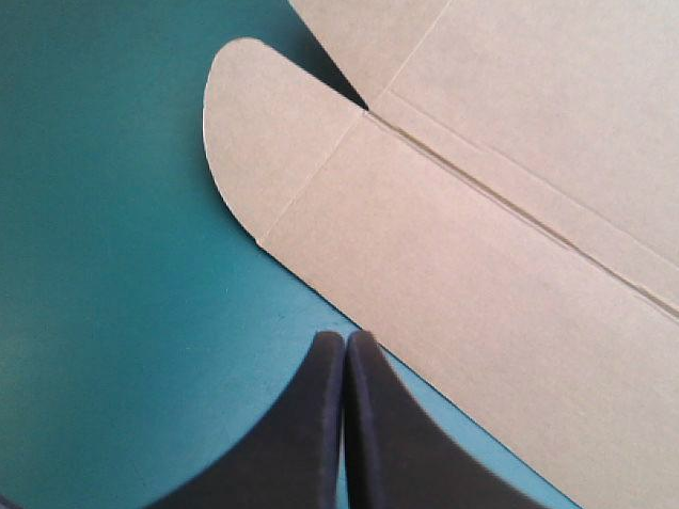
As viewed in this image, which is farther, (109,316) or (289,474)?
(109,316)

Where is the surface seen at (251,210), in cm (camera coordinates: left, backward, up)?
(4.8, -28.7, 2.4)

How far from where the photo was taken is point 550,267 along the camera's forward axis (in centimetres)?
25.9

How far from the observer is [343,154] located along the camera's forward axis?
0.284 m

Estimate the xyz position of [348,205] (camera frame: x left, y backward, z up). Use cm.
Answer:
(-0.5, -27.9, 2.6)

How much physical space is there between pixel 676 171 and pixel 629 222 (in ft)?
0.110

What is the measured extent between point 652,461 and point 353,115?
0.217 metres

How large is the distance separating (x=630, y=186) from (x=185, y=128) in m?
0.244

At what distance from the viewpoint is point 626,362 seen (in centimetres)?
24.7

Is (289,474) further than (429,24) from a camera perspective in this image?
No

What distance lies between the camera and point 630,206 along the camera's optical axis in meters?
0.259

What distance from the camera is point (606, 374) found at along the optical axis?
0.247 m

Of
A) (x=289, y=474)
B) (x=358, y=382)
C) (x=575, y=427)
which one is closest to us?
(x=289, y=474)

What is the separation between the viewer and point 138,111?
1.040ft

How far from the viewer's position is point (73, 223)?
0.289 m

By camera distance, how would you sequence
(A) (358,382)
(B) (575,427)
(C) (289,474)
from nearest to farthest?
(C) (289,474) → (A) (358,382) → (B) (575,427)

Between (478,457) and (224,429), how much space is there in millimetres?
117

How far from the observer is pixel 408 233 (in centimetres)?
27.2

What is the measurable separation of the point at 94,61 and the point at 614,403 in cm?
34.8

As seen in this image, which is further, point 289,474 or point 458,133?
point 458,133

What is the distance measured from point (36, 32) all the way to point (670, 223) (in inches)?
15.27

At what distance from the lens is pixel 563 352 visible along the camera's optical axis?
0.251 metres

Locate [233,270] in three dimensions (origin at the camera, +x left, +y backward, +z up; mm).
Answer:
(56, -280, -8)
